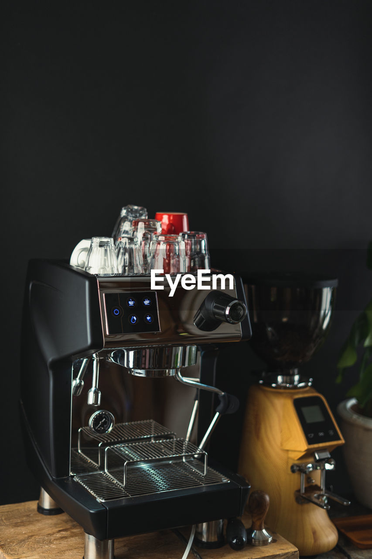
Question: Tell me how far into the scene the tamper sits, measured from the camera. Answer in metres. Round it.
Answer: 1.6 meters.

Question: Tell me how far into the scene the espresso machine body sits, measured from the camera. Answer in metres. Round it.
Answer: 1.6 meters.

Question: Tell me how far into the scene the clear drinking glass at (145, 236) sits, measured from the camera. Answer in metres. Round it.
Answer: 1.6 meters.

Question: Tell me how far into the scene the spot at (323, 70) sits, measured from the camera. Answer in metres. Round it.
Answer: 2.1 meters.

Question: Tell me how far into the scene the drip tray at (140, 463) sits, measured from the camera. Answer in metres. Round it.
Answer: 1.6 meters.

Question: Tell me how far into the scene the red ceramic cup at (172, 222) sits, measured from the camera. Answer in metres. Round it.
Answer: 1.7 meters.

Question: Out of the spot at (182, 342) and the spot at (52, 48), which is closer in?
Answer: The spot at (182, 342).

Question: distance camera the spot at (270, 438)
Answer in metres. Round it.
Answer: 1.8 meters.

